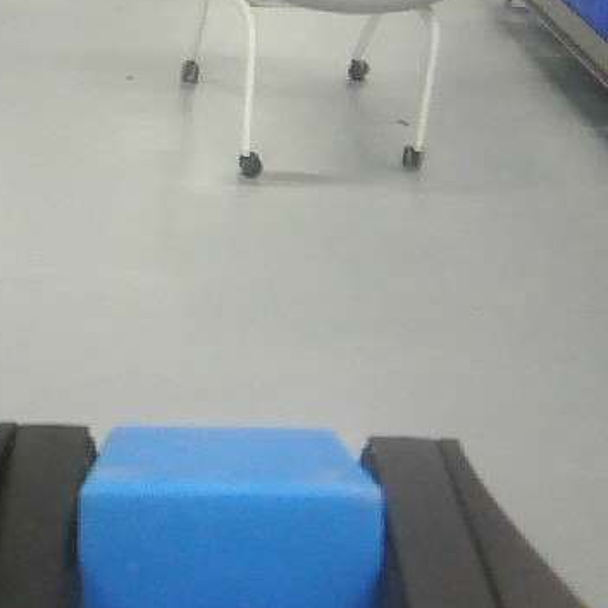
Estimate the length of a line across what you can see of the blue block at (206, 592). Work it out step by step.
Actual span: about 3.5 cm
Opposite edges: (82, 592), (377, 594)
Apparent span = sqrt((377 - 82)^2 + (594 - 592)^2) = 295 px
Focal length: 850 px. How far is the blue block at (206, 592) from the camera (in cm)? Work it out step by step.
Distance = focal length * actual span / apparent span = 850 * 3.5 / 295 = 10.1 cm
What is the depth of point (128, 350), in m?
1.57
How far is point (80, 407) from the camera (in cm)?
144.5
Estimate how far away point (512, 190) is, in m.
2.08
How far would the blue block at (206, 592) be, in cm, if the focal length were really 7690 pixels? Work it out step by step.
Distance = focal length * actual span / apparent span = 7690 * 3.5 / 295 = 91.2 cm
